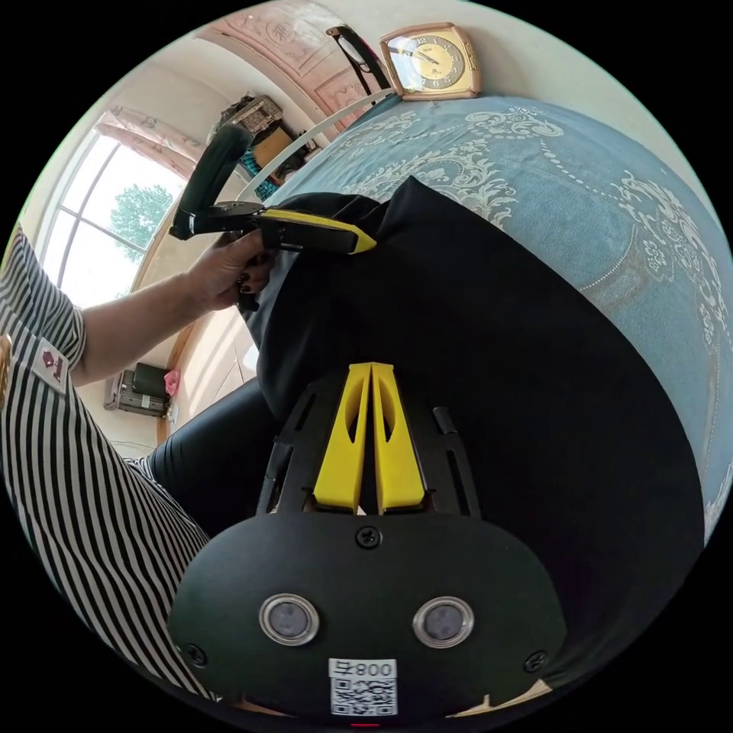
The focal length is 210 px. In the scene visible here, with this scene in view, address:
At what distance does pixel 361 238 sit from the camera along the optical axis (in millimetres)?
184

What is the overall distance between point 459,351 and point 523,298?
69 millimetres

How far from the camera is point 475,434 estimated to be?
134 mm

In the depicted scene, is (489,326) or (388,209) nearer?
(489,326)

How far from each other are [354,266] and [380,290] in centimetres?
4.4

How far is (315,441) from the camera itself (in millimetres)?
76

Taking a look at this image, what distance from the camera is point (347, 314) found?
0.19 m

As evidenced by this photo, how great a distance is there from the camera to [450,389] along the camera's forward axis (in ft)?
0.49

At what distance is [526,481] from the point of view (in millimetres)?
110

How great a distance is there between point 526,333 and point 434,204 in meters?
0.17

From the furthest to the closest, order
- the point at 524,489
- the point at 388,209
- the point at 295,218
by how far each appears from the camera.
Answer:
the point at 388,209 > the point at 295,218 > the point at 524,489

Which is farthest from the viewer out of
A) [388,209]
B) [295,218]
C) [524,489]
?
[388,209]

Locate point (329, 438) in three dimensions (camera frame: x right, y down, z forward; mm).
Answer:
(-15, 25, 77)

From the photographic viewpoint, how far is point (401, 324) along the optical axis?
0.17 metres

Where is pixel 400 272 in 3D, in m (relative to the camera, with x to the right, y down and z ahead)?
(0.029, -0.092, 0.184)

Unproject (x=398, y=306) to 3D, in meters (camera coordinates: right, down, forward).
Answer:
(0.025, -0.057, 0.178)

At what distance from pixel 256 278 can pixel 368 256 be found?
11.6 cm

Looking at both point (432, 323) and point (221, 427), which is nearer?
point (432, 323)

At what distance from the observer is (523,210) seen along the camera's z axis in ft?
0.52

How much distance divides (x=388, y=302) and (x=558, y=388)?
0.494 feet

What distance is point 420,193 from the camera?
19.6 centimetres

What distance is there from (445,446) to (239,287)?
0.755ft
